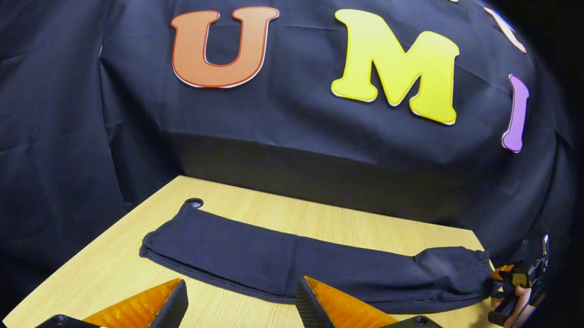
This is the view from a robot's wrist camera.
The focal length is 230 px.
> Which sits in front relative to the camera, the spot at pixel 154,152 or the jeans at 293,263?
the jeans at 293,263
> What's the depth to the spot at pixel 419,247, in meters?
I'd say 0.552 m.
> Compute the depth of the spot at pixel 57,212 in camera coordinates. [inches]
Estimated at 17.0 in.
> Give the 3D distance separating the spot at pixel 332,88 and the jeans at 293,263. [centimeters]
Looks like 45.6 cm.
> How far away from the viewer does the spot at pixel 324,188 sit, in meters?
It's about 0.653 m away.
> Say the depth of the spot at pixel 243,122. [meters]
I'd say 0.570 m.
